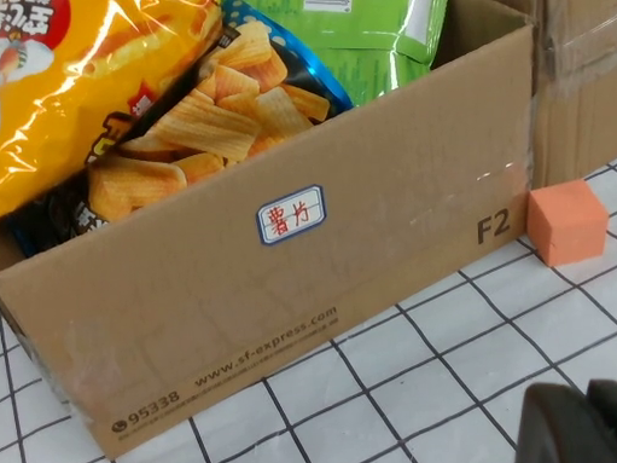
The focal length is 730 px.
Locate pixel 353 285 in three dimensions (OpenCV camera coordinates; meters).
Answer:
(0.026, 0.032, 0.429)

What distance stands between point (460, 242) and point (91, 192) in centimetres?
22.6

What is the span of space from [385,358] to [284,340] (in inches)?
2.43

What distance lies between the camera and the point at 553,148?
0.48 m

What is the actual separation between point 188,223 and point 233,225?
0.02 metres

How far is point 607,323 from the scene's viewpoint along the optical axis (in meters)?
0.43

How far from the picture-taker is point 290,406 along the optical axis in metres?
0.42

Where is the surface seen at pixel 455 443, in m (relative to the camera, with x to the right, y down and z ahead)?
(0.077, 0.111, 0.383)

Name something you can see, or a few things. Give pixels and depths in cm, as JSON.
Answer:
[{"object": "dark bag", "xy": [210, 121], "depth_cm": 39.5}]

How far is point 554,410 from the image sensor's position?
0.328 ft

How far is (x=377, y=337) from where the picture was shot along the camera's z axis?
1.466 feet

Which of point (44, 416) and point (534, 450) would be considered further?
point (44, 416)

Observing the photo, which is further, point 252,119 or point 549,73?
point 549,73

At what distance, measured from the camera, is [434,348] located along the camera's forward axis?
434 mm

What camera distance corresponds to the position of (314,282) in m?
0.41

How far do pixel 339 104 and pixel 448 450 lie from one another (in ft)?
0.63

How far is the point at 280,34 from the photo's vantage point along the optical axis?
15.57 inches
